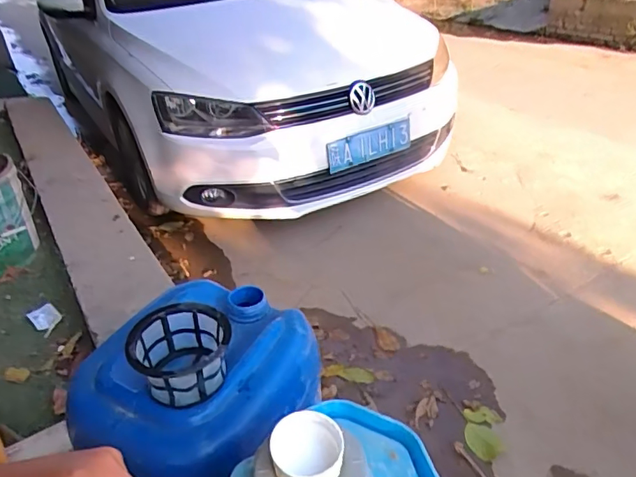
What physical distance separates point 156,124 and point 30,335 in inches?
41.31

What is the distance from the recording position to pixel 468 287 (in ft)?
6.716

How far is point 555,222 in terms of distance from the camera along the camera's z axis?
2588 mm

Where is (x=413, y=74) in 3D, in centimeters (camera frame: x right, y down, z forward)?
(45.9, -79.1, 246.5)

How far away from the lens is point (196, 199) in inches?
84.53

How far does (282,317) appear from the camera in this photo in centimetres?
69.8

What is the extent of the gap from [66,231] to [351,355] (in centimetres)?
109.2

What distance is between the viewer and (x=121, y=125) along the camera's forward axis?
2.432 m

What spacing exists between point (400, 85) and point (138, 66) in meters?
1.167

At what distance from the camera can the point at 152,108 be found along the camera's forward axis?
83.80 inches

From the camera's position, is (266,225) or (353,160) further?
(266,225)

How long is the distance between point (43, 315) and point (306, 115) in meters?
1.278

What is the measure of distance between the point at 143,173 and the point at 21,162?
1.756 feet

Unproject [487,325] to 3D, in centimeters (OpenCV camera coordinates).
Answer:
(62.9, 32.5, 192.1)

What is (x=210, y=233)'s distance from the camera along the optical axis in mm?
2603

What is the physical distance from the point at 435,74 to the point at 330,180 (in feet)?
2.847

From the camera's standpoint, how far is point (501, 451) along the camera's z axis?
4.698ft

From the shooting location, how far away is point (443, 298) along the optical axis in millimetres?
2035

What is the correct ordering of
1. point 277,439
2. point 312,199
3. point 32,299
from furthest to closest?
point 312,199 → point 32,299 → point 277,439

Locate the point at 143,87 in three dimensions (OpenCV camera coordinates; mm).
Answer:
(-738, -639, 2118)

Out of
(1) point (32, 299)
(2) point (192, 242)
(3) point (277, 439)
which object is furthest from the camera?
(2) point (192, 242)

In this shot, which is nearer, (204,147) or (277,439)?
(277,439)

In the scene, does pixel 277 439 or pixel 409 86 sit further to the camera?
pixel 409 86
